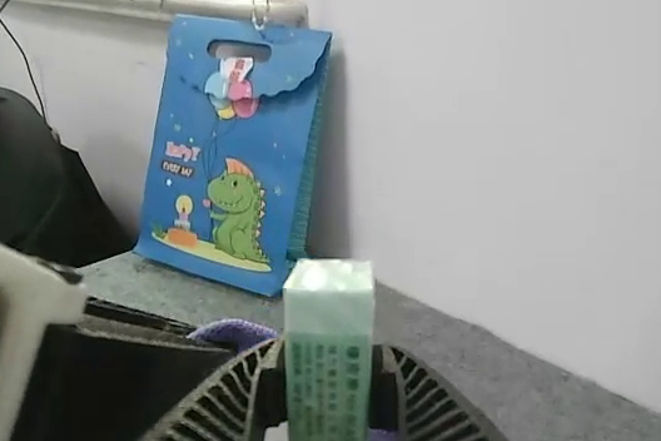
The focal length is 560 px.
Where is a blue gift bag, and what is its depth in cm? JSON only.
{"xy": [238, 155], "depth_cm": 57.1}
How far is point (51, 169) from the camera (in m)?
0.689
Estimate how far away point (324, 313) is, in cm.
11.7
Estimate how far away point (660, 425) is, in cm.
42.1
